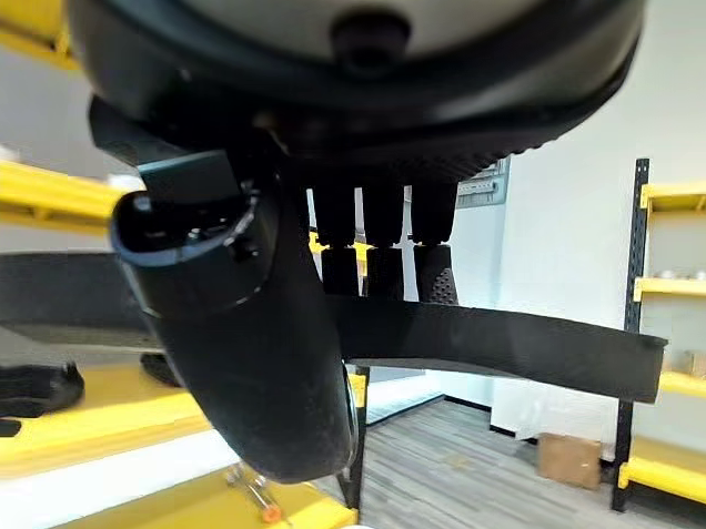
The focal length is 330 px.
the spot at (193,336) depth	6 cm
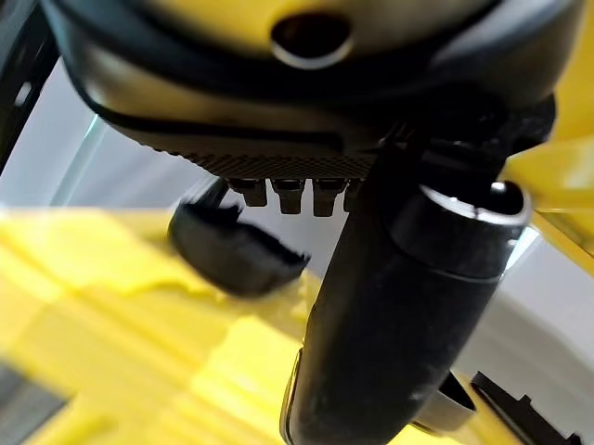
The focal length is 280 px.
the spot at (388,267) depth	5 cm
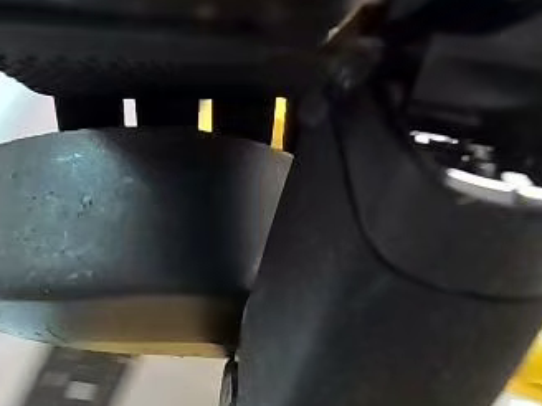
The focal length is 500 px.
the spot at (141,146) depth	9 cm
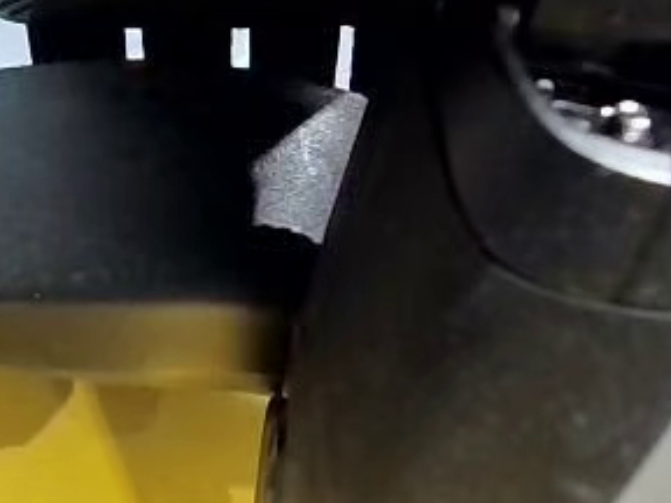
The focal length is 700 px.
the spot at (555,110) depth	5 cm
